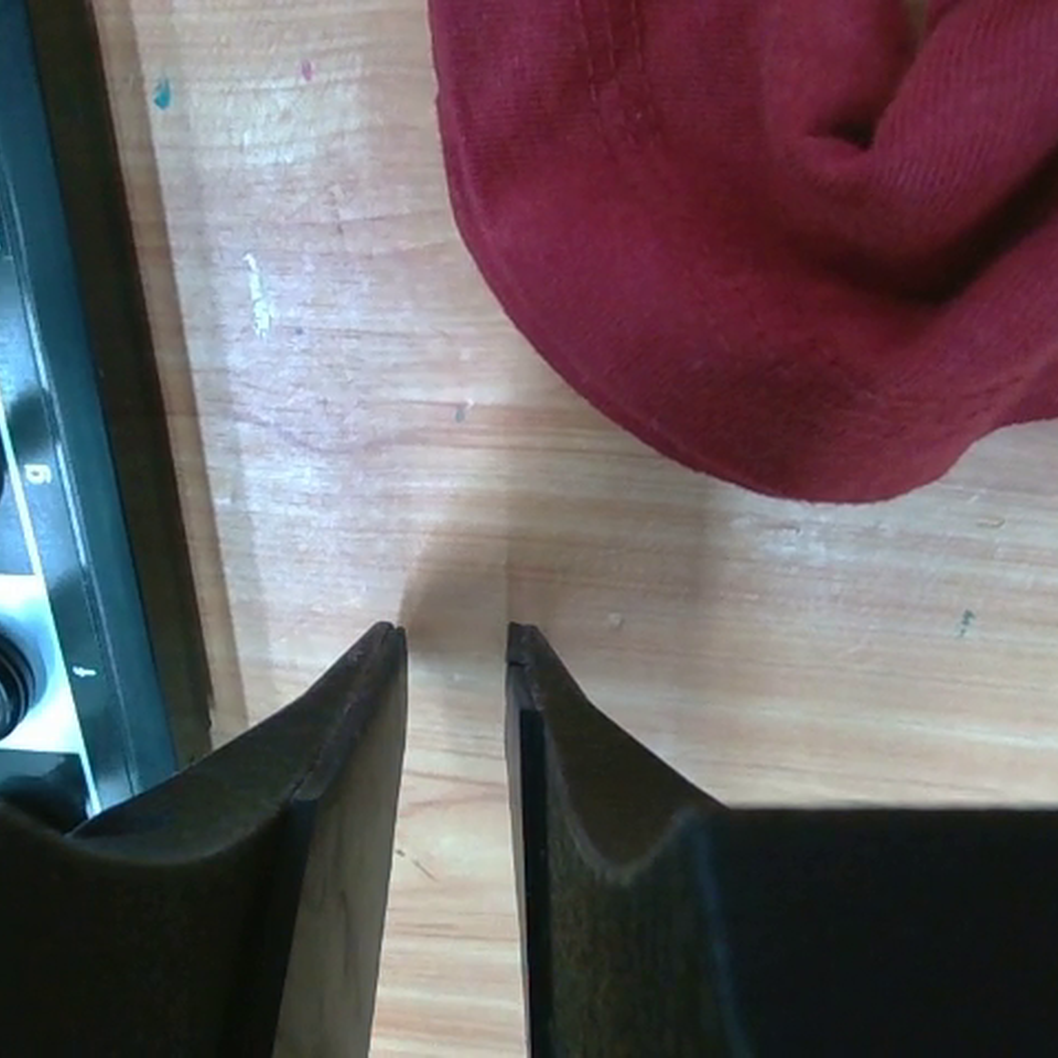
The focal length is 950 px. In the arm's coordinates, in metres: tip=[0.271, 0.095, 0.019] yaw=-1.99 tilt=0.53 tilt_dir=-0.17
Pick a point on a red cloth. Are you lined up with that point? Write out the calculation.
Red cloth: pixel (854, 236)
Where the gripper would land: (458, 637)
Gap right in the picture ≈ 0.045 m
Gap up in the picture ≈ 0.065 m
Picture right, in the arm's axes = (cos(yaw), sin(yaw)) = (cos(-1.99), sin(-1.99)) = (-0.407, -0.913)
Picture up, in the arm's axes = (-sin(yaw), cos(yaw)) = (0.913, -0.407)
Move = gap right × picture right + gap up × picture up = 0.045 × (-0.407, -0.913) + 0.065 × (0.913, -0.407) = (0.041, -0.068) m
New position = tip + move = (0.271, 0.095) + (0.041, -0.068) = (0.312, 0.027) m
Length of the move = √(0.041² + (-0.068)²) = 0.079 m
Lined up (within 0.02 m)? 0.079 ≥ 0.02, so no
